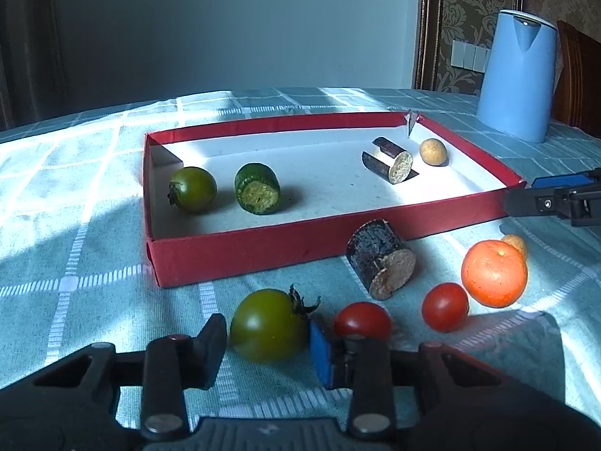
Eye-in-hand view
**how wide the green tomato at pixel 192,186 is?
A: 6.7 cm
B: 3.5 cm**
B

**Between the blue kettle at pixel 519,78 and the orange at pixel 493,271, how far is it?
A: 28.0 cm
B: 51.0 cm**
B

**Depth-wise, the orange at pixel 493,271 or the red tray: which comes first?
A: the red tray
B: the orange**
B

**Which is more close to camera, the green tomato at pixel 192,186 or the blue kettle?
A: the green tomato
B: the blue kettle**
A

